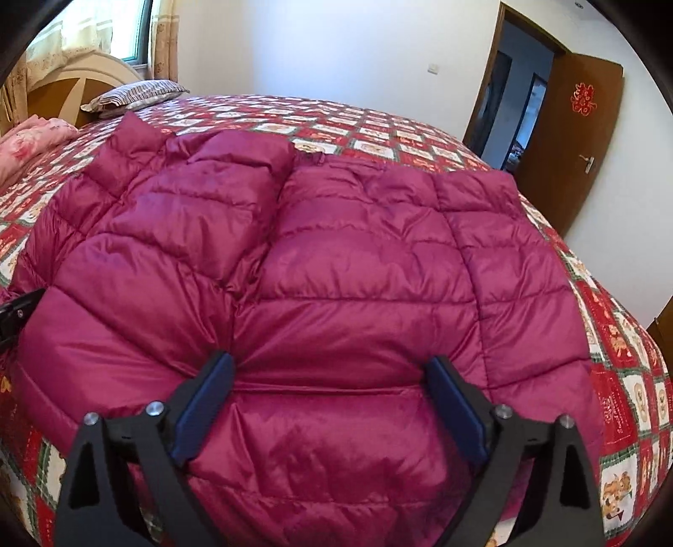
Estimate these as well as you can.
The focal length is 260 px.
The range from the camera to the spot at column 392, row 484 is 0.071 m.
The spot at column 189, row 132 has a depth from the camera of 0.421 m.
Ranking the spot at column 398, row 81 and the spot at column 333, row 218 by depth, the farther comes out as the spot at column 398, row 81.
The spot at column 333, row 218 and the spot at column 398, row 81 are 2.193 m apart.
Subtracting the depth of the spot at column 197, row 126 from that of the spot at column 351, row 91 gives 1.187 m.
